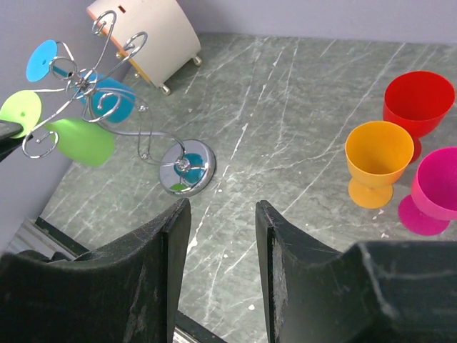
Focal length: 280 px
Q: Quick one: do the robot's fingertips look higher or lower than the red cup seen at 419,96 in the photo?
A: lower
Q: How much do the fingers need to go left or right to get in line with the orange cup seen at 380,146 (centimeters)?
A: right: 22.5 centimeters
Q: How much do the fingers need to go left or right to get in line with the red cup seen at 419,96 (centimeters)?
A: right: 28.5 centimeters
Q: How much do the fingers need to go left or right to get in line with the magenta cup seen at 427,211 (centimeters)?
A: right: 24.9 centimeters
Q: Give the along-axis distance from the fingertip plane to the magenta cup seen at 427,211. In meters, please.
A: roughly 0.103 meters
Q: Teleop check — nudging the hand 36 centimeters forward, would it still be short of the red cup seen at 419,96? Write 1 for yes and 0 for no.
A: 0
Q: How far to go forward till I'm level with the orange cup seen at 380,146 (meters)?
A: roughly 0.215 meters
